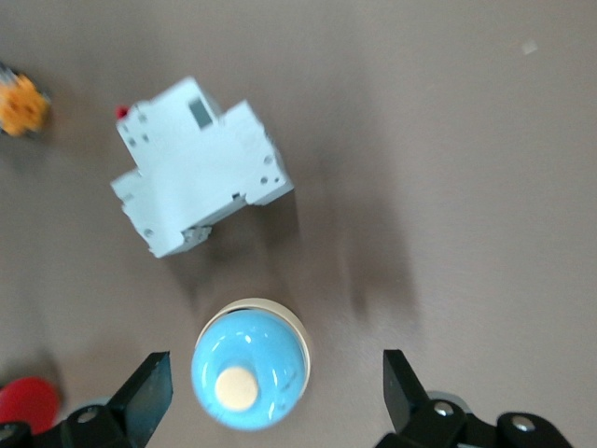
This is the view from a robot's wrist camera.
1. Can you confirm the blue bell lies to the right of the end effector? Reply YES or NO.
NO
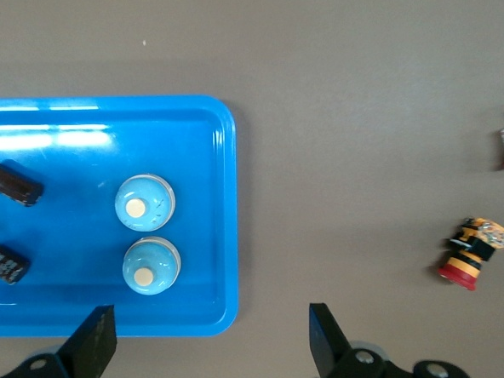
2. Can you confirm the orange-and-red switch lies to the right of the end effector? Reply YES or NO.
YES
